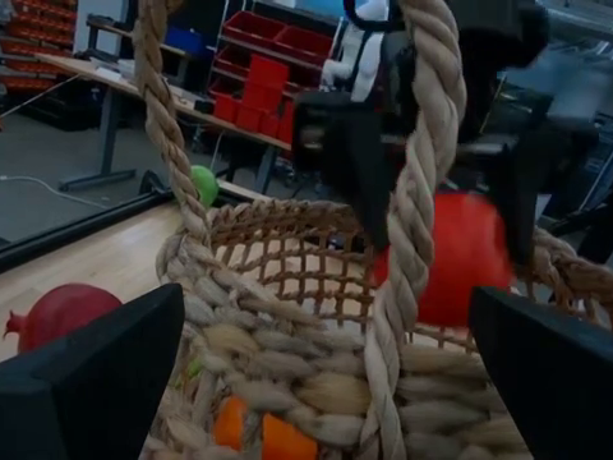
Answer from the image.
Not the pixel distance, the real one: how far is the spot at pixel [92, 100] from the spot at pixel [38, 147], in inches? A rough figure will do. 39 in.
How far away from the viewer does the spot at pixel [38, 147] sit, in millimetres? 3398 mm.
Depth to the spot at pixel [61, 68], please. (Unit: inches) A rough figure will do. 103 in.
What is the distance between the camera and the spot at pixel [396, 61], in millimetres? 302 mm.
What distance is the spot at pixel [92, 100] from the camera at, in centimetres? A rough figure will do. 416 cm.
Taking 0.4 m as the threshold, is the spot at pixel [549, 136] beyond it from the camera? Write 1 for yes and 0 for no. 0
